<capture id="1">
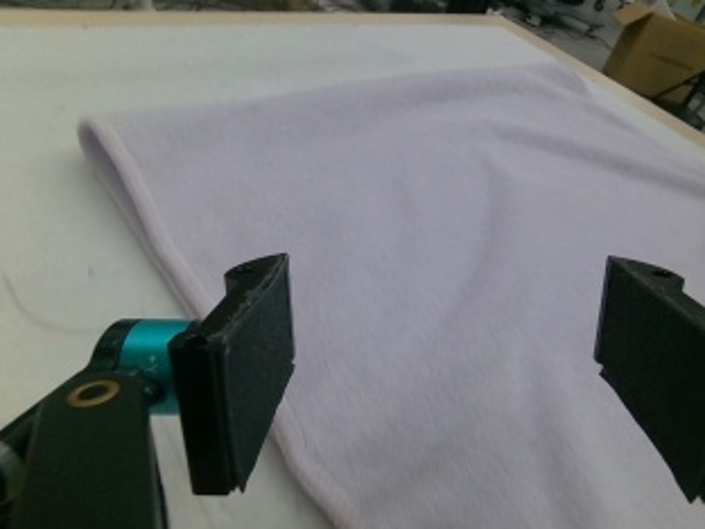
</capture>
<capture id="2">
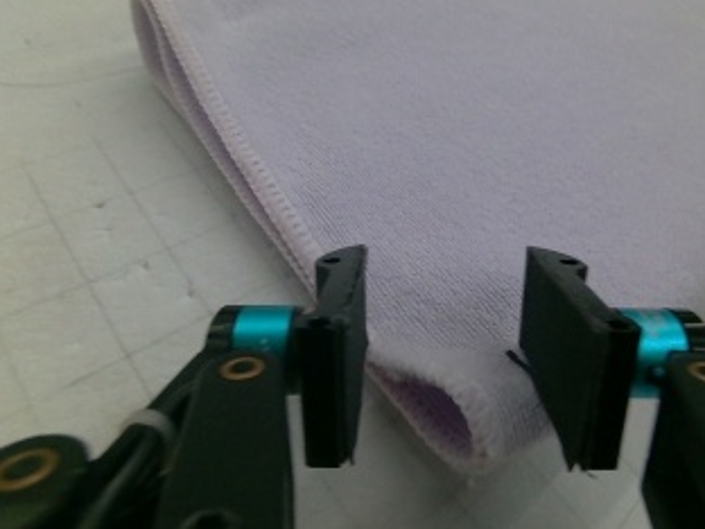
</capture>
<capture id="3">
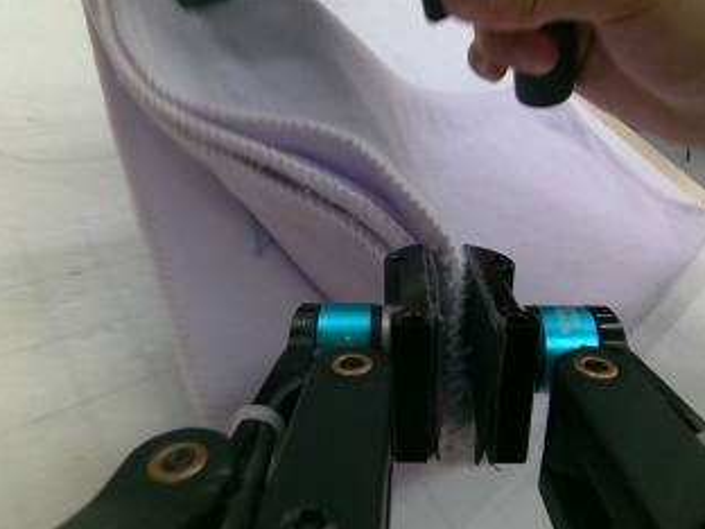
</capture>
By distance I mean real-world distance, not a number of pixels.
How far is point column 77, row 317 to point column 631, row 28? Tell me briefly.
About 20.1 centimetres, straight-line.

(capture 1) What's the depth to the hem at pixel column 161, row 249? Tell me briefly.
Approximately 19.0 centimetres.

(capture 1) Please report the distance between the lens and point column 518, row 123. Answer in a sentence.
That's 34.3 centimetres.

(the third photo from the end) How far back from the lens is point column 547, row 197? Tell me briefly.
27.7 centimetres, roughly.

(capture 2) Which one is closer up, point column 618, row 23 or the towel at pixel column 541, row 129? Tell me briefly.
The towel at pixel column 541, row 129, I think.

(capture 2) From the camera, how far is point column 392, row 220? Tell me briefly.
13.6 centimetres from the camera.

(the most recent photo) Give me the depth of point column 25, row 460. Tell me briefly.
13.7 centimetres, roughly.

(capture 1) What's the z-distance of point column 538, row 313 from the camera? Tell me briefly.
20.7 centimetres from the camera.

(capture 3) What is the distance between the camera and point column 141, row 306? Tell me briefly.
17.6 centimetres, roughly.

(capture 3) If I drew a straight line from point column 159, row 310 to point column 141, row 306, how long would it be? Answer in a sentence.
The distance is about 0.6 centimetres.

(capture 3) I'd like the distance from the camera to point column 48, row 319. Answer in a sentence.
The camera is 16.3 centimetres from point column 48, row 319.

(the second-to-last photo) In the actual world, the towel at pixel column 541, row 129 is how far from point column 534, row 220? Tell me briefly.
Estimated: 4.8 centimetres.

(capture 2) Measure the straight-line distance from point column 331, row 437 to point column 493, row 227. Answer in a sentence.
That's roughly 9.0 centimetres.

